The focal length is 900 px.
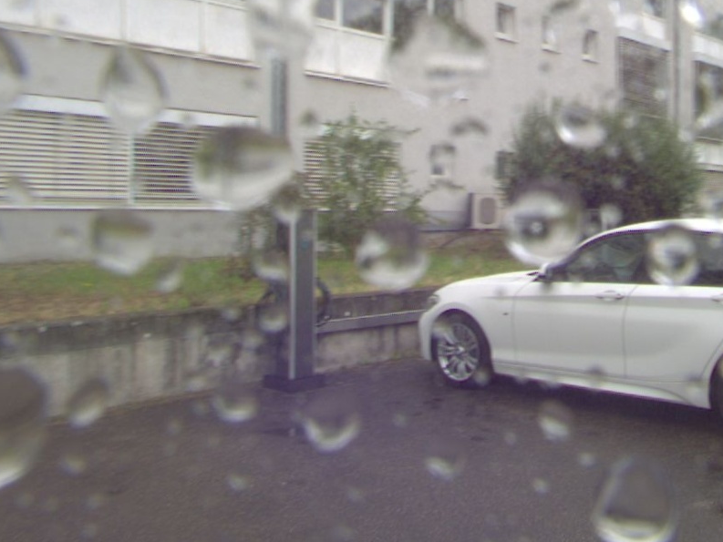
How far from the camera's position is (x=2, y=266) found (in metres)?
11.1

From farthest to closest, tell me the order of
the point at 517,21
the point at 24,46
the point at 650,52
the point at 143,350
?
the point at 650,52
the point at 517,21
the point at 24,46
the point at 143,350

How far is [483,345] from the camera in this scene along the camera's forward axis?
7.39m

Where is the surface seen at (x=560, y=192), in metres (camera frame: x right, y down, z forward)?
(3.05, -1.15, 13.40)

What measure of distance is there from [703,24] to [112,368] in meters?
23.8

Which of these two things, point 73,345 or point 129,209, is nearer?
point 73,345

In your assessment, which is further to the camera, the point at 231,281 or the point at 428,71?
the point at 428,71

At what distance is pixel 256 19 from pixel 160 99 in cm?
225

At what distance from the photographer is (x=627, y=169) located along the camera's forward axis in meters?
13.4

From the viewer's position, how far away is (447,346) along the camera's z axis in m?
7.77

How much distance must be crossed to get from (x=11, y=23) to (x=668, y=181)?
9.68 meters

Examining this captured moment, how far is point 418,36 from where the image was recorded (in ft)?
64.2

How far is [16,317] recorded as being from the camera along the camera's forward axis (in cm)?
710

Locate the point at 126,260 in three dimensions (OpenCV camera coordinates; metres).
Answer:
(-2.87, -0.14, 11.56)

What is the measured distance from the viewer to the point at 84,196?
1272cm

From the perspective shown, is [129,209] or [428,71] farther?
[428,71]

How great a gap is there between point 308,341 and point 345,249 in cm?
592

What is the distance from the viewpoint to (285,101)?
48.3ft

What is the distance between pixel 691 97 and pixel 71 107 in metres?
18.5

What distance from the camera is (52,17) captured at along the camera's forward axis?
1235 centimetres

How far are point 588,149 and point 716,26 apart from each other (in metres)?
16.1

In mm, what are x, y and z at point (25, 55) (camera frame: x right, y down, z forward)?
(-4271, -2681, 11959)

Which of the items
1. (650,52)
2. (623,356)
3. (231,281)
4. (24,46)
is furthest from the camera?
(650,52)
